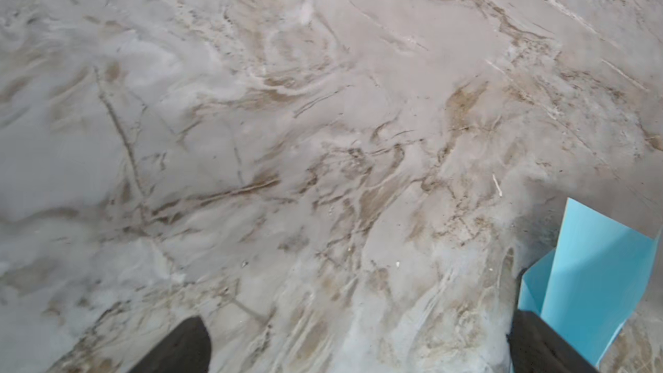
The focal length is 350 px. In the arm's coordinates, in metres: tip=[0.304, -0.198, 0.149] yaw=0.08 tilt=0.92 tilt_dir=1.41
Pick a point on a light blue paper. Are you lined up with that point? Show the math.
Light blue paper: pixel (585, 284)
Spot straight below the gripper: (288, 321)
Error right in the picture ≈ 0.205 m
Error up in the picture ≈ 0.019 m
Picture right, in the arm's axes = (cos(yaw), sin(yaw)) = (cos(0.08), sin(0.08)) = (0.997, 0.080)
Picture up, in the arm's axes = (-sin(yaw), cos(yaw)) = (-0.080, 0.997)
Move = error right · picture right + error up · picture up = 0.205 · (0.997, 0.080) + 0.019 · (-0.080, 0.997) = (0.203, 0.035) m
Goal = tip + move = (0.304, -0.198) + (0.203, 0.035) = (0.507, -0.163) m
Length of the move = √(0.203² + 0.035²) = 0.206 m
Lined up (within 0.02 m)? 0.206 ≥ 0.02, so no
